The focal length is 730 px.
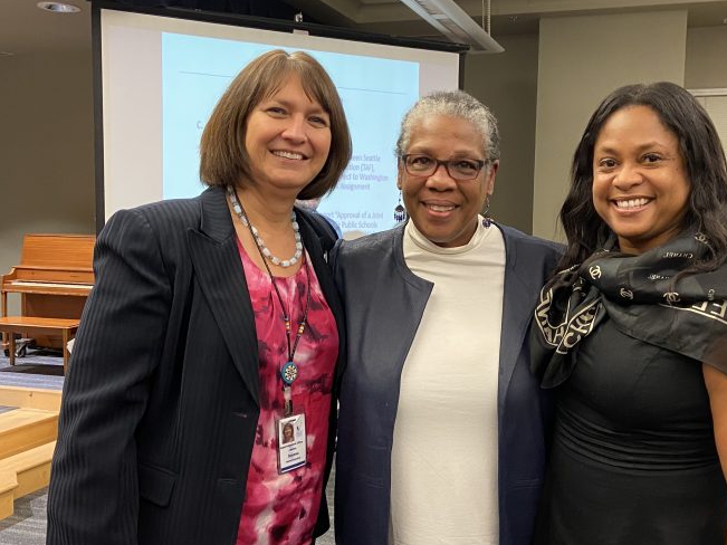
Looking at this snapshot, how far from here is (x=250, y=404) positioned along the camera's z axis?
1.15 meters

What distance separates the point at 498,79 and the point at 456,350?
19.4ft

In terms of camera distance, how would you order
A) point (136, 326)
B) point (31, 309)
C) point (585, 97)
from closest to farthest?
point (136, 326)
point (585, 97)
point (31, 309)

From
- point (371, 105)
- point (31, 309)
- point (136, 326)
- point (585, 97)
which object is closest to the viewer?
point (136, 326)

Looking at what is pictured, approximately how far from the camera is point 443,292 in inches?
55.3

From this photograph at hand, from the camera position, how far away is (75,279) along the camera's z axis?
7.21 meters

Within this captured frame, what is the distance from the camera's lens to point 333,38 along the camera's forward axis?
4.32 meters

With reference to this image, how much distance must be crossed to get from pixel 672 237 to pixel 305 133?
64 cm

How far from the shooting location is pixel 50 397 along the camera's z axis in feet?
15.3

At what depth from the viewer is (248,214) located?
1.28 metres

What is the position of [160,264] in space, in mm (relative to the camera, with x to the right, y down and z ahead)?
(-302, -12, 1121)

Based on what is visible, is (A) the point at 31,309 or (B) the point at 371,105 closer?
(B) the point at 371,105

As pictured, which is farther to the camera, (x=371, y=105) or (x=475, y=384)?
(x=371, y=105)

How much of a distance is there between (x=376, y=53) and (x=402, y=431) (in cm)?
350

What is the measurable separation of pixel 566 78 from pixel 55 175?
563 centimetres

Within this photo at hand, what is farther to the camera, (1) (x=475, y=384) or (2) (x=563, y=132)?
(2) (x=563, y=132)

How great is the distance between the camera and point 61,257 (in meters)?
7.28

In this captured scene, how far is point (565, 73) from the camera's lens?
19.5 feet

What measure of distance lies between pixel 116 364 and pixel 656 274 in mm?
820

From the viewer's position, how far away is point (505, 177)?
268 inches

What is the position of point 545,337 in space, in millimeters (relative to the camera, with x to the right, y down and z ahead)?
(317, 114, 1256)

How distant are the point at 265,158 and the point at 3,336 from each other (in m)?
7.50

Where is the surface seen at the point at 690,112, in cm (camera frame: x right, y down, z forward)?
(53, -26, 115)
